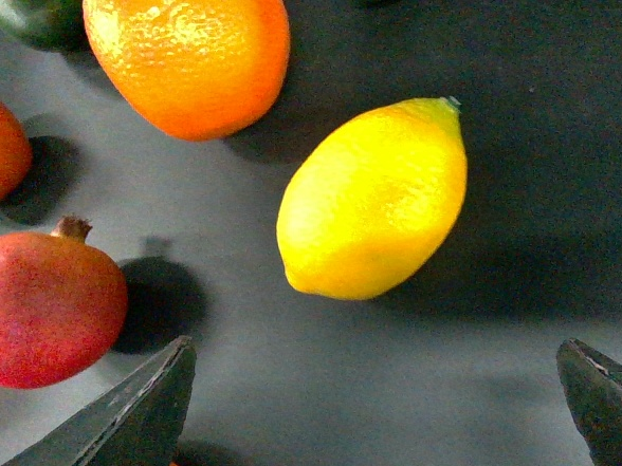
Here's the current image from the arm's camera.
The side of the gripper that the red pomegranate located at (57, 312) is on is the left.
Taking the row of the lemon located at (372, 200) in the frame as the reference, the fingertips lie below it.
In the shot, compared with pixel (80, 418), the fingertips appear higher.
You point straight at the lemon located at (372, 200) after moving 0.003 m right and 0.016 m up.
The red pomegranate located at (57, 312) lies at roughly 0.190 m from the camera.
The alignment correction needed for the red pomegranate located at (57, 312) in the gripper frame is 0.136 m left and 0.046 m down.
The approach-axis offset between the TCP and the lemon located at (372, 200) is 0.056 m.
